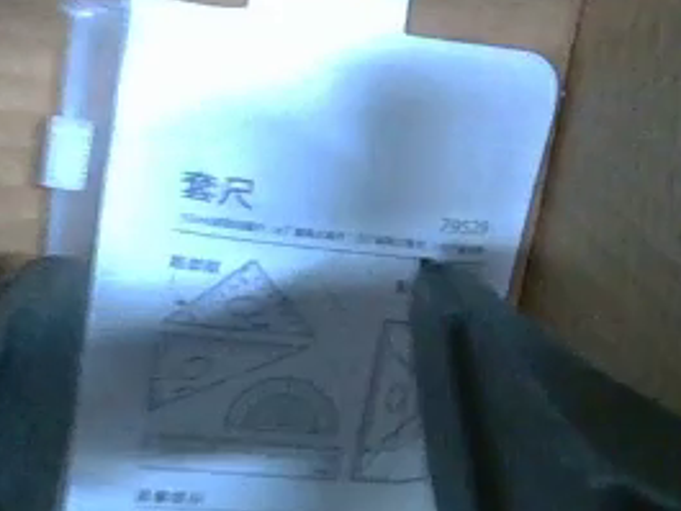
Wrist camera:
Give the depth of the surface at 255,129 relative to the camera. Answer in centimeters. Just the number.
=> 14.1
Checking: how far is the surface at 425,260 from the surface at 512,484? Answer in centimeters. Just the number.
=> 6.1
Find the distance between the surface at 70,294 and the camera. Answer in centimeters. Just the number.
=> 14.0
